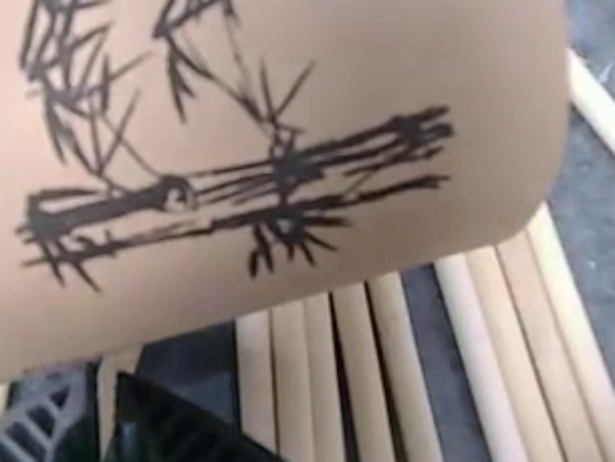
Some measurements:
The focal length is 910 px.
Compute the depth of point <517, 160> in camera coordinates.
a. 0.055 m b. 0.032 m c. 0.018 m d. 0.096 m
d.
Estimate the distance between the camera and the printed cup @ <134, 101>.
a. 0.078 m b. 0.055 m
a.
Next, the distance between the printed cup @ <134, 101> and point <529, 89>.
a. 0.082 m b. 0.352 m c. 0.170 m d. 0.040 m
d.
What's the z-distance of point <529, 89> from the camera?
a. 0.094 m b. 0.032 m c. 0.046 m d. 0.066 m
a.
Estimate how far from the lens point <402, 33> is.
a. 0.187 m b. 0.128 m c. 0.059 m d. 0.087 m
d.
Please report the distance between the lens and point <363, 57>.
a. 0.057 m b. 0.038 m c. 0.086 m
c.
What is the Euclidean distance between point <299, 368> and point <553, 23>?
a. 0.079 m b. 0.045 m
a.
